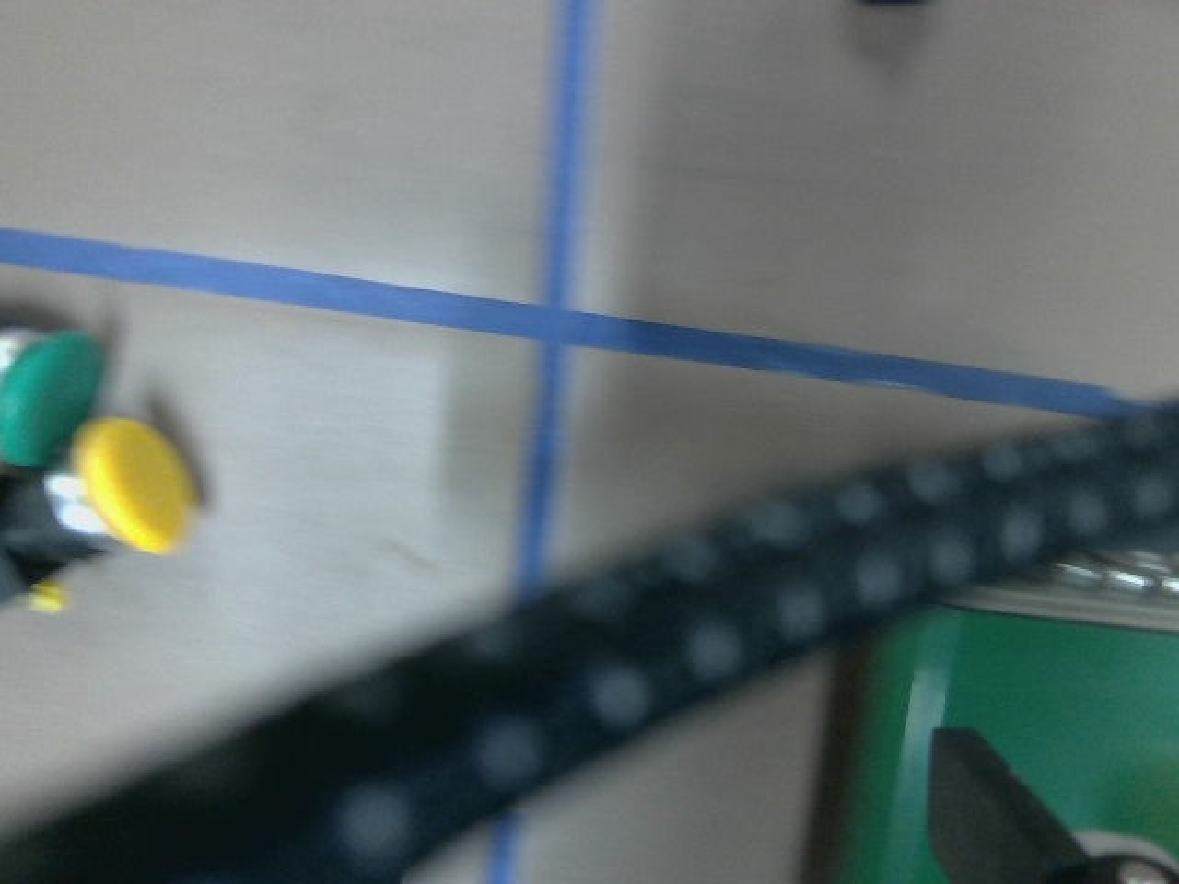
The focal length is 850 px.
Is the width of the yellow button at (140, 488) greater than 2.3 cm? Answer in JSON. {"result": true}
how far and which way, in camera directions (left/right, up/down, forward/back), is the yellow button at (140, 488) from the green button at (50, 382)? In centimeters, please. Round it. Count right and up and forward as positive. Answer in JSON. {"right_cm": 2, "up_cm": -3, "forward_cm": 1}
